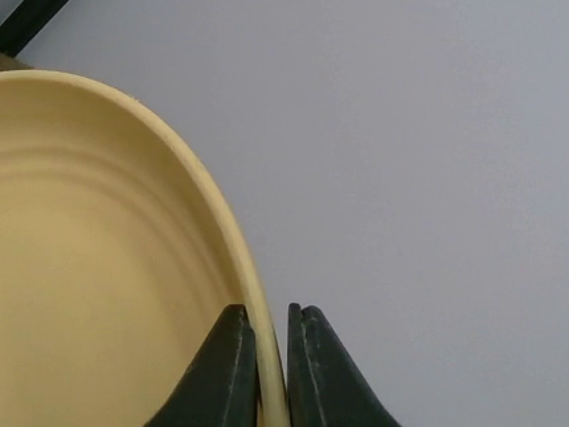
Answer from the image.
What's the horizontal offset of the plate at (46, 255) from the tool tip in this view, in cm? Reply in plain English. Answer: Should be 6.6 centimeters left.
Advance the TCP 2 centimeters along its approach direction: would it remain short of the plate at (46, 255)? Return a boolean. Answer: True
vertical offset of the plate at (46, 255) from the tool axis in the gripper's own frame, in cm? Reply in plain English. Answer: Move 2.0 centimeters down.
